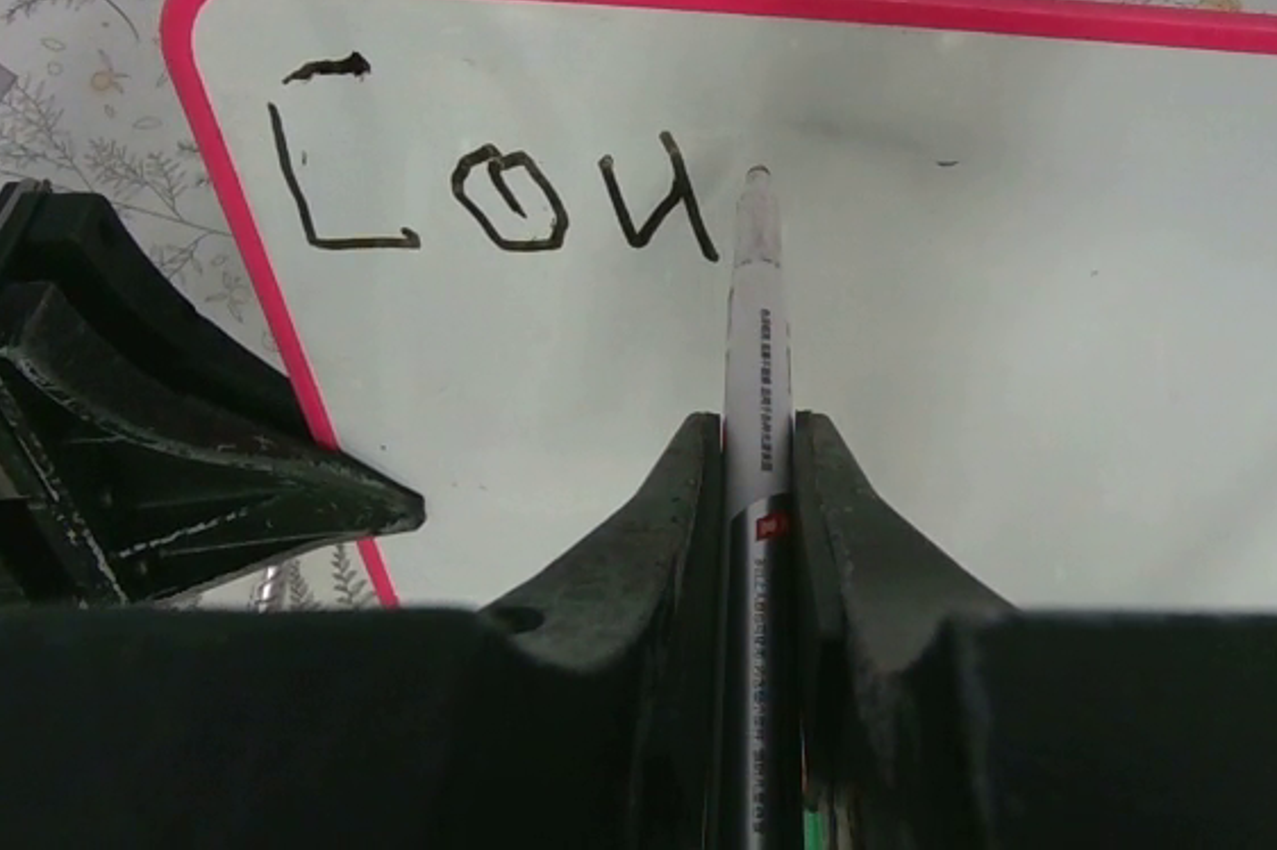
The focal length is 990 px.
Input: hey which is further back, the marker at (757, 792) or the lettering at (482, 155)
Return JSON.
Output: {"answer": "lettering"}
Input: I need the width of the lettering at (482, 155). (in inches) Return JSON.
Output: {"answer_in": 1.1}
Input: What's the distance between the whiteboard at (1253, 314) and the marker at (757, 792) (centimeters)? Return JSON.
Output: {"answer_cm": 17.5}
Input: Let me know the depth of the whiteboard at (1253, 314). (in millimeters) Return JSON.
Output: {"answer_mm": 219}
